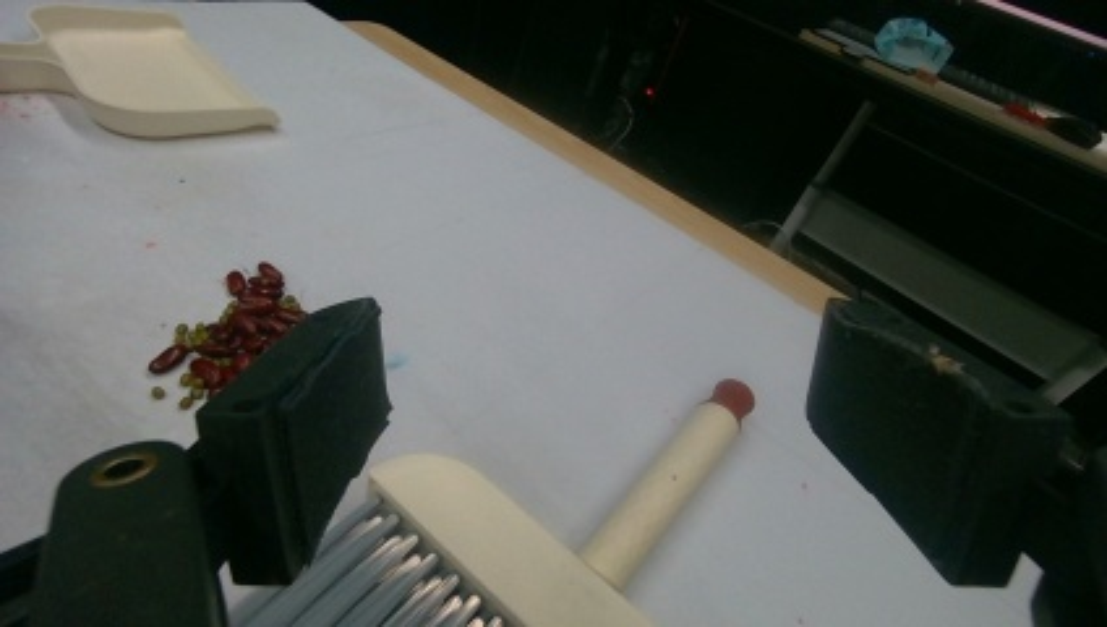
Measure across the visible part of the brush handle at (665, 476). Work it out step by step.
True span ≈ 2.1 cm
Opposite edges: (651, 466), (691, 496)
Apparent span = √((691 - 651)² + (496 - 466)²) = 50 px
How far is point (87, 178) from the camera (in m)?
0.304
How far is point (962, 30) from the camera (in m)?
1.315
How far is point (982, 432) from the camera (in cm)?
6.5
